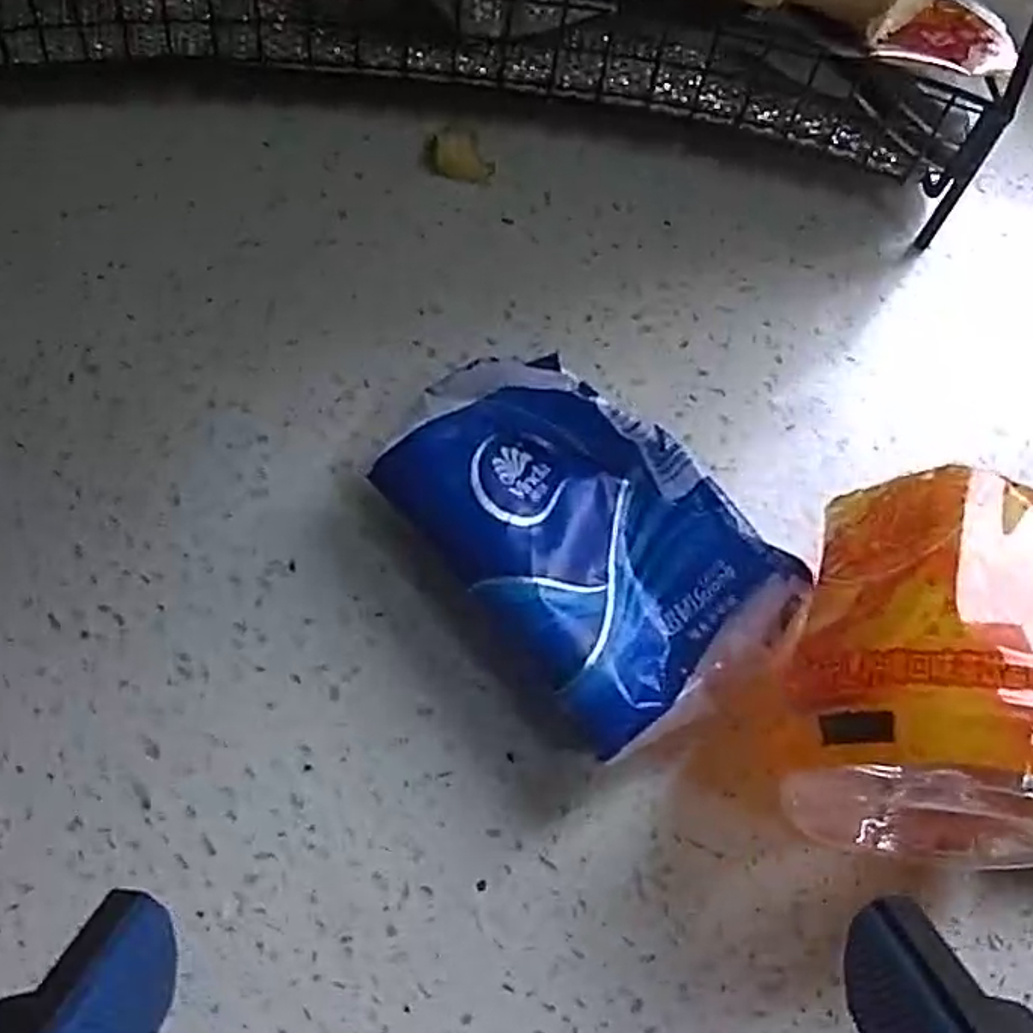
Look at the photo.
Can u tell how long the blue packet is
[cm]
8.5 cm
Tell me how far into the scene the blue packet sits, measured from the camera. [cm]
19.2 cm
